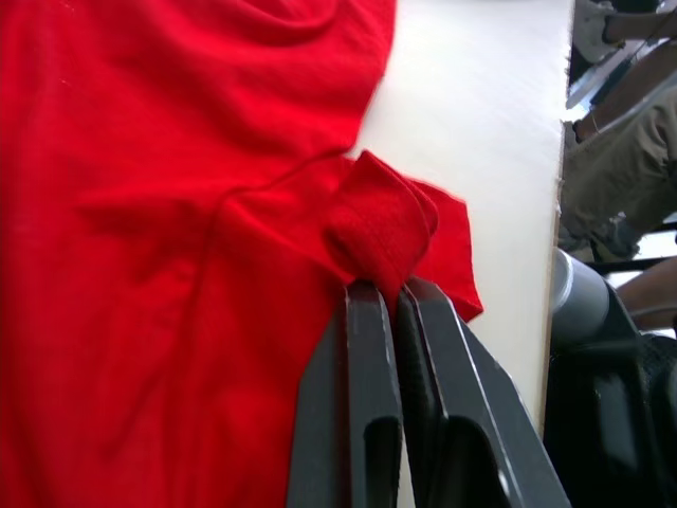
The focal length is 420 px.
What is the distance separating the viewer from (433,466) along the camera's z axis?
6.1 cm

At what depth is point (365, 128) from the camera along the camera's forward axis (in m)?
0.17

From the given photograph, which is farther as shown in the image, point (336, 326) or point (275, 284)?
point (275, 284)

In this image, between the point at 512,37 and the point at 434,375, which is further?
the point at 512,37

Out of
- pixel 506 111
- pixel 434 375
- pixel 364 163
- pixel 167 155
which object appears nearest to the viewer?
pixel 434 375

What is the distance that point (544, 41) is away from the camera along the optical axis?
0.843 ft

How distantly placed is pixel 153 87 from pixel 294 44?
0.07 meters

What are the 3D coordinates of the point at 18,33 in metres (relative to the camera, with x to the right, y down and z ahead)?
(-0.104, -0.071, 0.134)

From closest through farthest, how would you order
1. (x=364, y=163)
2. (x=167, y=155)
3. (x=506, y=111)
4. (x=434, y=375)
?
(x=434, y=375) < (x=364, y=163) < (x=167, y=155) < (x=506, y=111)

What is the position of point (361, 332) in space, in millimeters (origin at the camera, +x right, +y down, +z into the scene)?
(4, 13, 70)

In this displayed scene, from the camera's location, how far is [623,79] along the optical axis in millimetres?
1053

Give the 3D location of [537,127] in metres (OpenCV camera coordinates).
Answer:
(0.099, -0.062, 0.205)

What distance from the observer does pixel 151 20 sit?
15.2 cm

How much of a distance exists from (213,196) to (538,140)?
0.514 ft

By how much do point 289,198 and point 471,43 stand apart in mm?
161

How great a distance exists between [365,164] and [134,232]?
7.0cm

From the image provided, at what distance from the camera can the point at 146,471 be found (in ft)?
0.31

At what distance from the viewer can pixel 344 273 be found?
0.09 metres

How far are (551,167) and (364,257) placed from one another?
14.5 cm

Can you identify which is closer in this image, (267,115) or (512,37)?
(267,115)

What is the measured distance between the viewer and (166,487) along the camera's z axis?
95mm

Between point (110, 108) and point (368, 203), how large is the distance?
0.345 feet

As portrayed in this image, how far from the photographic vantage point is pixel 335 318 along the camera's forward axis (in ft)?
0.25
